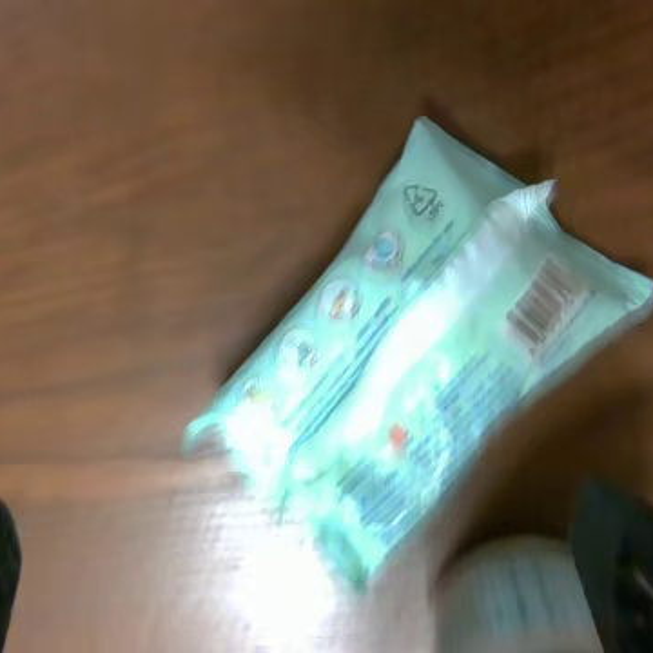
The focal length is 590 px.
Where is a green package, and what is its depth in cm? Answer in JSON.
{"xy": [463, 302], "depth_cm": 15.7}
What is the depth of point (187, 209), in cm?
19.9
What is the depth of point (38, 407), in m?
0.225
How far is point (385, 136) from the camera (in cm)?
18.1
